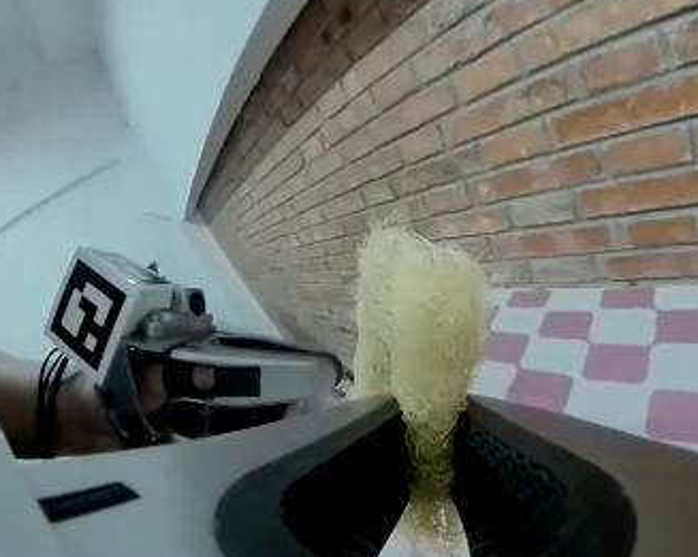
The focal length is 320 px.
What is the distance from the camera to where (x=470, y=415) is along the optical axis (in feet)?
0.282

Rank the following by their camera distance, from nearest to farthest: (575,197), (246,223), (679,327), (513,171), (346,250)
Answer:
(679,327) < (575,197) < (513,171) < (346,250) < (246,223)

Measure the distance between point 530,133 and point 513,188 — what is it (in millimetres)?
102

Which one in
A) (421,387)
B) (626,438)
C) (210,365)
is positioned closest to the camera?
(626,438)

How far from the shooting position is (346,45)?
54.4 cm

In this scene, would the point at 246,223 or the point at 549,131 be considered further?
the point at 246,223

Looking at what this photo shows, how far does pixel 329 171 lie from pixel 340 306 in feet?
2.140

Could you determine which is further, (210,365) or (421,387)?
(210,365)

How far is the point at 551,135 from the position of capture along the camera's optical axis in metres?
0.361

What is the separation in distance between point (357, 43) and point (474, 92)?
0.873 feet

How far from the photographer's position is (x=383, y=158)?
0.660 meters

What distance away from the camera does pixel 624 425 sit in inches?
9.95

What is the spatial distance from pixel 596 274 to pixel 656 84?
0.310 meters

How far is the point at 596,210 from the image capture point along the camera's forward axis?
1.214 ft

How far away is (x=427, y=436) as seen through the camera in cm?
9.4

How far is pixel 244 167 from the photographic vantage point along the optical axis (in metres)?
1.290

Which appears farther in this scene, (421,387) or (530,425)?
(421,387)

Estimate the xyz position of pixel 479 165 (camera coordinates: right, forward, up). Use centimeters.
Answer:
(21.5, 48.8, 19.1)

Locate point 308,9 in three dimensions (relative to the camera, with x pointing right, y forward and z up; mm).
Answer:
(-114, 555, 557)

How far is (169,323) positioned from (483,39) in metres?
0.495

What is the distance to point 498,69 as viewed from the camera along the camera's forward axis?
36.3 cm

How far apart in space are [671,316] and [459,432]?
44.2 cm

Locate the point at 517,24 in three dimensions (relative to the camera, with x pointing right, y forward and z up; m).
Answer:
(0.207, 0.304, 0.335)
